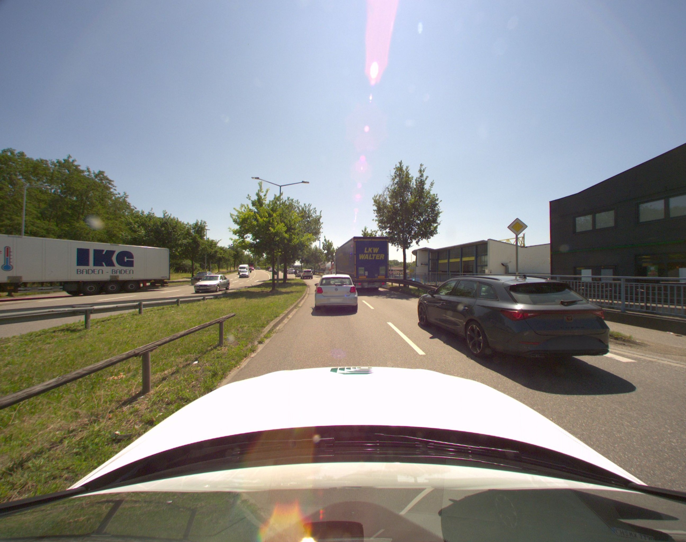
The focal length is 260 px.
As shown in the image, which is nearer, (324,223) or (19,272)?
(19,272)

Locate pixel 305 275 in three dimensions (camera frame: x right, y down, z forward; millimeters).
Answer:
(-7433, 1058, 44664)

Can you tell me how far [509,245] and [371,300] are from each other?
26.8 m

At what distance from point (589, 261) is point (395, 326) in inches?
683

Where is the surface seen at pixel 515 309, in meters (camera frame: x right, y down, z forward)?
(2.48, 0.58, 3.78)

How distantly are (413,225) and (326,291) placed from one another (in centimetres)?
1182

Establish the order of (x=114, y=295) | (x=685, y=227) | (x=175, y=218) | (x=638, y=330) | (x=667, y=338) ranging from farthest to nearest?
(x=175, y=218) → (x=114, y=295) → (x=685, y=227) → (x=638, y=330) → (x=667, y=338)

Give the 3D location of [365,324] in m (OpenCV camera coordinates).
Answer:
(0.52, 1.57, 7.50)

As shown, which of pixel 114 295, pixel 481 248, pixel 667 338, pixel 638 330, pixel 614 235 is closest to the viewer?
pixel 667 338

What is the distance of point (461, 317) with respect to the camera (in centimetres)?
499

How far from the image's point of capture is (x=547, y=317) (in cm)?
366

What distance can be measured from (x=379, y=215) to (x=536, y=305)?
688 inches

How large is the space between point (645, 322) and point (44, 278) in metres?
30.0

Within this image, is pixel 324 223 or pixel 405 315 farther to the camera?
pixel 324 223

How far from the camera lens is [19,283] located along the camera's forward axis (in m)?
16.1

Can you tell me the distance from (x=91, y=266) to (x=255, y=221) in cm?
1330

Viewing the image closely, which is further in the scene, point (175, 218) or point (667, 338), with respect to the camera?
point (175, 218)

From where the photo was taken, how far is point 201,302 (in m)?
12.5

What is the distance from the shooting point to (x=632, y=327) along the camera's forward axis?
22.5 ft

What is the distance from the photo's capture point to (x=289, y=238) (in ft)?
66.1

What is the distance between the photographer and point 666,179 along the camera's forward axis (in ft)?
43.4

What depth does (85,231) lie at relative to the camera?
2821 cm

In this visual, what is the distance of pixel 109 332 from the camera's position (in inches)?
255
